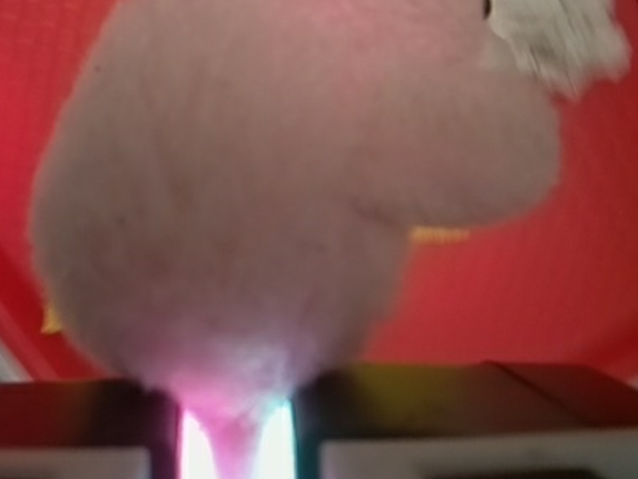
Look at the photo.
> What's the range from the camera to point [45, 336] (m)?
It's 0.221 meters away.
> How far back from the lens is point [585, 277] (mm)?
Close to 246 millimeters.
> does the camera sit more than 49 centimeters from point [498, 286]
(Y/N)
N
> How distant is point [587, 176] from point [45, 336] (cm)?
roughly 23.3 centimeters
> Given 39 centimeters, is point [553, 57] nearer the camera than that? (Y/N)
Y
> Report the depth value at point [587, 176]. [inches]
Approximately 9.2 inches.
